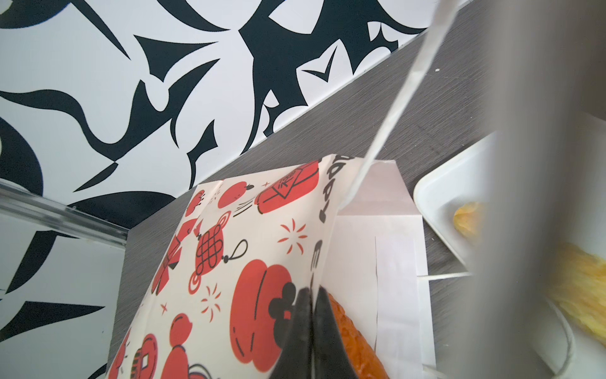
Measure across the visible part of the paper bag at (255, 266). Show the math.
Real size: about 29.2 cm
Endpoints: (158, 267), (426, 265)
Size in pixels = sqrt((426 - 158)^2 + (267 - 265)^2) = 268 px
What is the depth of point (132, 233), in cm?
47.7
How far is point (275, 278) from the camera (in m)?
0.117
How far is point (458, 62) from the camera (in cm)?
37.5
